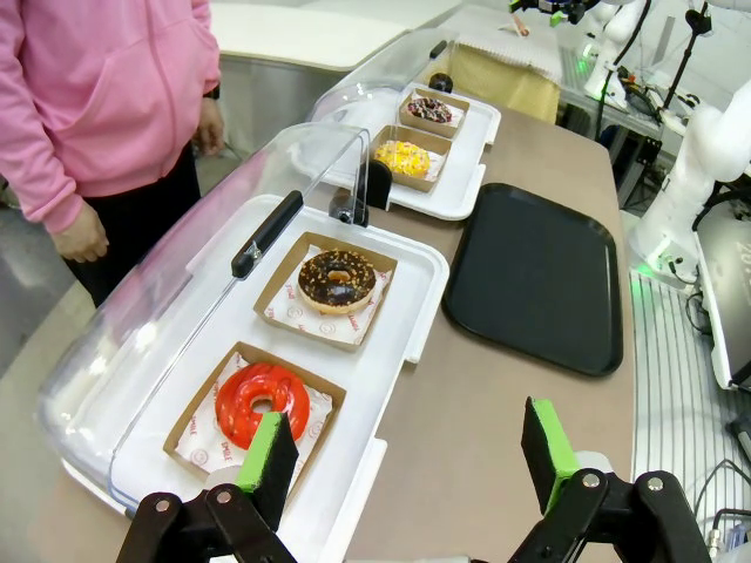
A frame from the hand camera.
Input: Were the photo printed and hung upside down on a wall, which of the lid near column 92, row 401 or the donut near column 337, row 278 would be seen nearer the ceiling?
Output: the lid
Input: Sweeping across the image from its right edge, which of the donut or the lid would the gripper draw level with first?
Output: the donut
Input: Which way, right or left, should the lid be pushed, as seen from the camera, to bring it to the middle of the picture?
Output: right
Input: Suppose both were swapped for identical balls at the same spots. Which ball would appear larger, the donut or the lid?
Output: the lid
